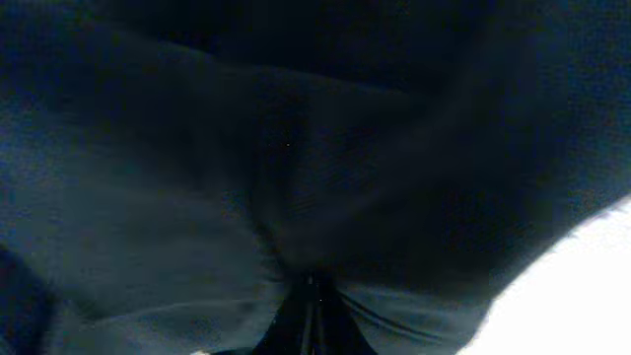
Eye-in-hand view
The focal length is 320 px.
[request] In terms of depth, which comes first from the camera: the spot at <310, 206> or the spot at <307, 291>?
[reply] spot at <307, 291>
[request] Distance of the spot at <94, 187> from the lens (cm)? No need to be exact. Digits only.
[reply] 13
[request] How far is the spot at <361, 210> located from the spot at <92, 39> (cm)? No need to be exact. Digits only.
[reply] 11
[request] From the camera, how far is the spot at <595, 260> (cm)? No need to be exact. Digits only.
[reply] 12
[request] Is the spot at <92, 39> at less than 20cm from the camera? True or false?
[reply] True.
